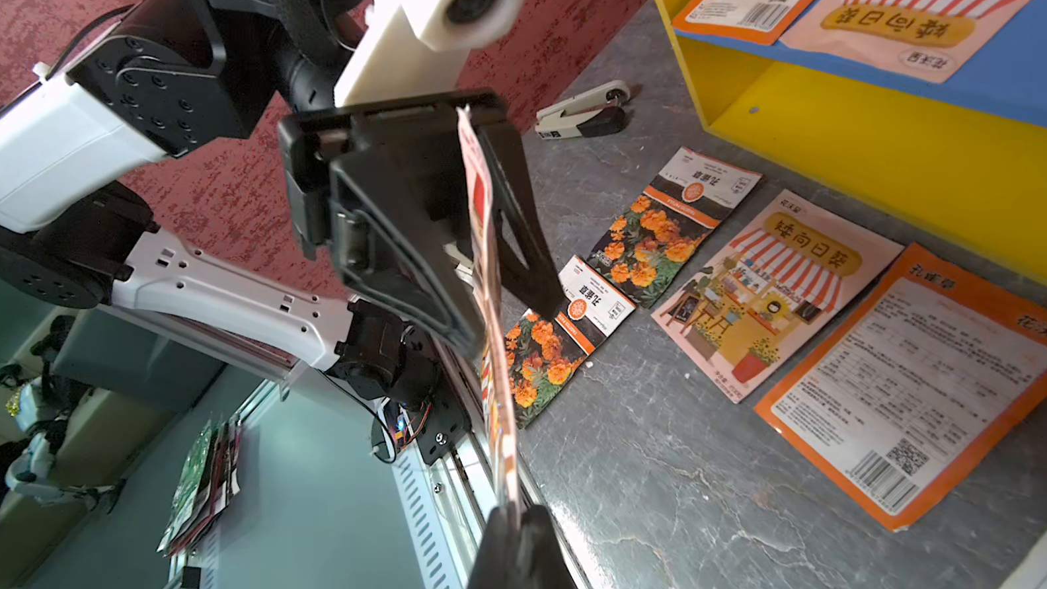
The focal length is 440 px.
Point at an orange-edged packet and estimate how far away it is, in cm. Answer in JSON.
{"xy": [926, 385], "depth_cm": 30.5}
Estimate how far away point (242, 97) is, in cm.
23.1
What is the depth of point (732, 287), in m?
0.418
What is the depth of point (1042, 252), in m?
0.299
